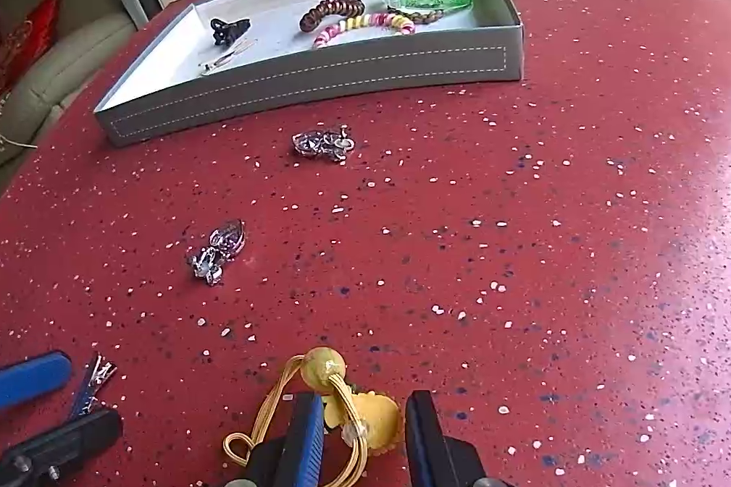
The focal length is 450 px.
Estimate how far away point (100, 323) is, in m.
0.199
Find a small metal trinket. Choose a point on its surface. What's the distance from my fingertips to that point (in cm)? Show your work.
Where the fingertips would meet: at (364, 417), depth ≈ 12.9 cm
Small metal trinket: at (226, 242), depth ≈ 19.7 cm
Forward = object depth − fingertip depth = 19.7 − 12.9 = 6.8 cm
Right of the fingertips ≈ -6.3 cm
Down from the fingertips ≈ -6.0 cm
Total distance = √(forward² + right² + down²) = √(6.8² + (-6.3)² + (-6.0)²) = 11.0 cm
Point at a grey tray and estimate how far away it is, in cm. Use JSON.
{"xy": [161, 95], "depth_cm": 25.0}
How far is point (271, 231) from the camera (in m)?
0.204
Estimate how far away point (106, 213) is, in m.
0.249
